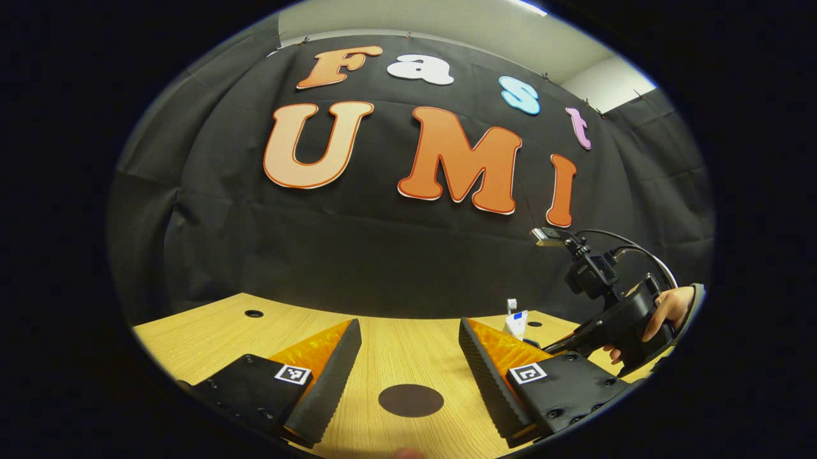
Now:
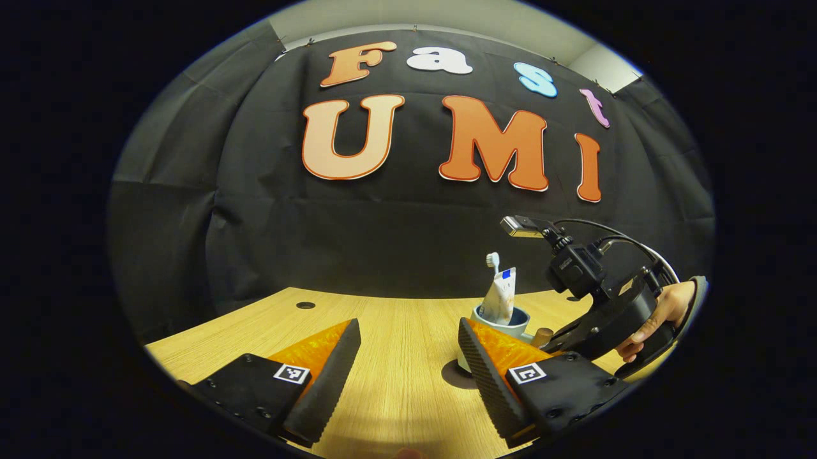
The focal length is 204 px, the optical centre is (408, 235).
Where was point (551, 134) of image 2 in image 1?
[525, 154]
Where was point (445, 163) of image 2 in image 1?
[405, 179]
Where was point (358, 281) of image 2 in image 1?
[306, 294]
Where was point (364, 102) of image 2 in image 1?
[333, 108]
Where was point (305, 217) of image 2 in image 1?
[259, 223]
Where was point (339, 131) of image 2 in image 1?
[302, 136]
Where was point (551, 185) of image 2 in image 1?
[518, 208]
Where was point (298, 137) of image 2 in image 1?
[264, 139]
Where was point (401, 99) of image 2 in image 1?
[370, 107]
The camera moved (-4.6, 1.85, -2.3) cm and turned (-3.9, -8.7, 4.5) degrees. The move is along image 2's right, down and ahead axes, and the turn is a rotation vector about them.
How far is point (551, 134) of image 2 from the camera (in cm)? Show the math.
Same point in image 1: (525, 154)
Lens distortion: too large to triangulate
Depth ≈ 50.0 cm
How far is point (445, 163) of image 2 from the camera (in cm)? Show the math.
Same point in image 1: (405, 179)
Lens distortion: too large to triangulate
Depth ≈ 51.7 cm
